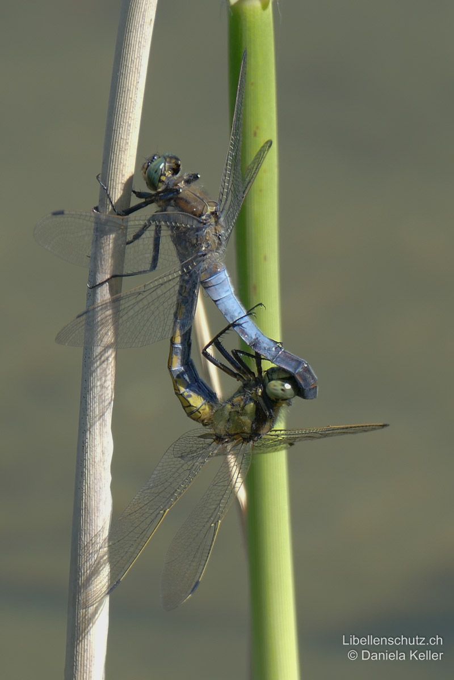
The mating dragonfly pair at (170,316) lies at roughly 0.225 metres from the camera.
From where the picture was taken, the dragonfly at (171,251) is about 0.227 metres away.
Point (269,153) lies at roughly 0.194 metres from the camera.
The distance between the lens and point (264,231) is 0.193 metres.
